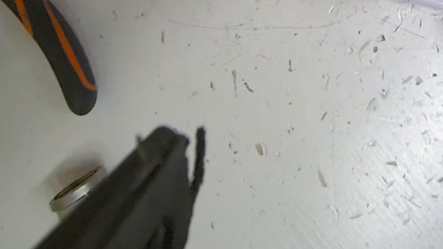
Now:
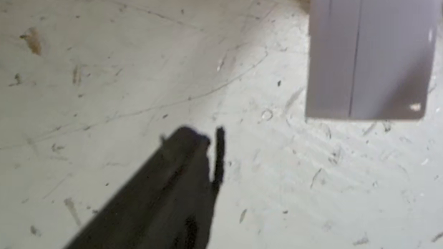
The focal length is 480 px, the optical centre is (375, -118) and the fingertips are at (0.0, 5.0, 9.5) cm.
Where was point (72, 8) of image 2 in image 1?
out of view
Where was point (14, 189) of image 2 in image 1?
[210, 55]
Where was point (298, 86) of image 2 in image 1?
[369, 38]
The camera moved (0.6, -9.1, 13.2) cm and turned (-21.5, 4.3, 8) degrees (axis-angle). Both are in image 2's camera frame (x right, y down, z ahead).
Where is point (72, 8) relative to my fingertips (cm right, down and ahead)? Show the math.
In image 1: out of view, so can't triangulate
Depth ≈ 15.0 cm
Right of the camera ≈ -9.5 cm
Down from the camera ≈ 3.7 cm
From the fingertips = (right, down, depth) - fingertips = (-9.5, 3.7, 15.0) - (0.0, 5.0, 9.5) = (-9.5, -1.3, 5.5) cm
Between the fingers? no
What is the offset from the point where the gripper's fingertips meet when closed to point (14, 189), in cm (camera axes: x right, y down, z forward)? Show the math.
In image 1: (210, 55)
Lens distortion: small
Corrected for the turn = (210, 55) rotated by (21.5, -4.3, -8) degrees = (194, -107)
Disparity in y = -107 - 189 = -296 px
Pixels from centre = -107 - (-118) = 11 px
Depth = (focal length × move down - pixels from centre × move ahead) / disparity = (480 × (-9.1) - 11 × 13.2) / (-296) = (-4368 - 145.2) / (-296) = -4513.2 / (-296) = 15.2 cm
Right of the camera ≈ -11.5 cm
Down from the camera ≈ 9.1 cm
From the fingertips = (right, down, depth) - fingertips = (-11.5, 9.1, 15.2) - (0.0, 5.0, 9.5) = (-11.5, 4.1, 5.7) cm
Between the fingers? no
